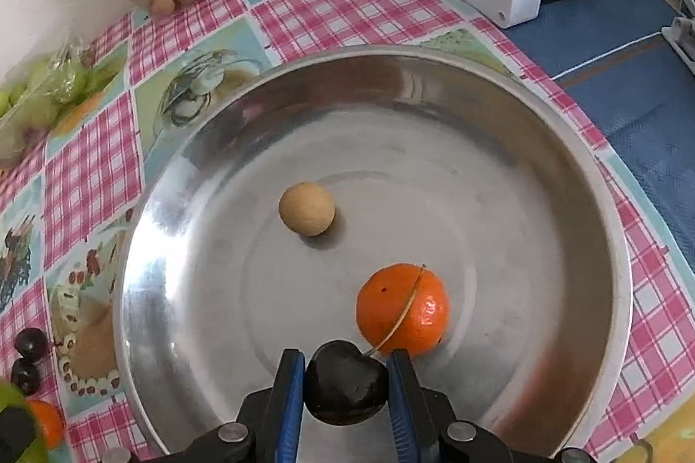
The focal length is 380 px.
The true width of the tan round fruit is 2.5 cm.
Between the orange tangerine and the tan round fruit, the one closer to the camera is the orange tangerine.
In this photo, of the dark plum and the round steel tray, the more distant one is the round steel tray.
The dark plum near x=346, y=389 lies at a distance from the tan round fruit near x=307, y=209 of about 8.6 cm.
